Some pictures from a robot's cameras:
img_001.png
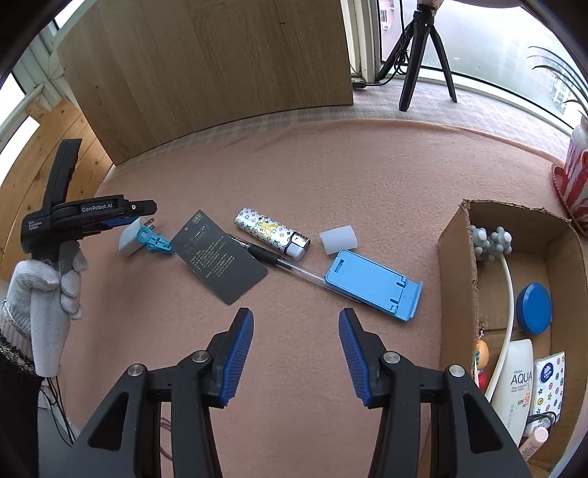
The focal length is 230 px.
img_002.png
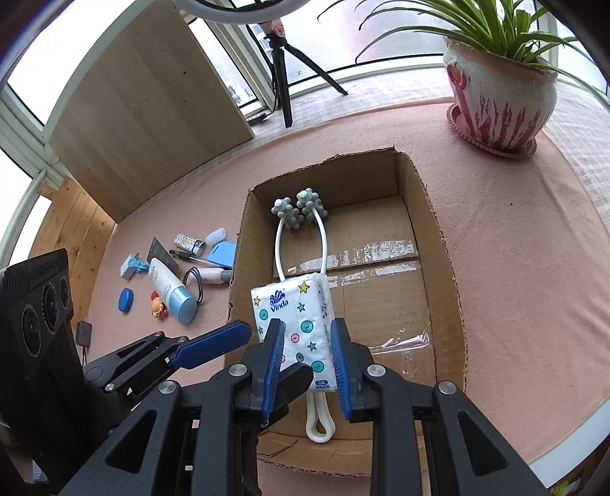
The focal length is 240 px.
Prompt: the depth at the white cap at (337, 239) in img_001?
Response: 193 millimetres

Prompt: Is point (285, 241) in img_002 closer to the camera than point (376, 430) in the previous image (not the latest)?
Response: no

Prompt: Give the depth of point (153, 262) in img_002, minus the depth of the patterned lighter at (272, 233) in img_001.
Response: 117 millimetres

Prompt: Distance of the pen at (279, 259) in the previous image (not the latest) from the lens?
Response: 200 millimetres

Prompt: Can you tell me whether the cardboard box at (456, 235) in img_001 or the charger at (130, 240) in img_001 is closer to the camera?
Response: the cardboard box

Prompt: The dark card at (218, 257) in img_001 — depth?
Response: 208 millimetres

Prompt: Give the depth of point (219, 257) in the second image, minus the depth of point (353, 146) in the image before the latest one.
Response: 47 millimetres

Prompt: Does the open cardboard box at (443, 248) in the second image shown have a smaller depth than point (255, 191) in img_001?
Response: yes

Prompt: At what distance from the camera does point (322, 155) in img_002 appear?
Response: 319 millimetres

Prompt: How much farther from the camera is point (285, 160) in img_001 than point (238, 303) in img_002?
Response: 60 millimetres

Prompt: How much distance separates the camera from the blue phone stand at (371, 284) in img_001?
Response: 172 millimetres

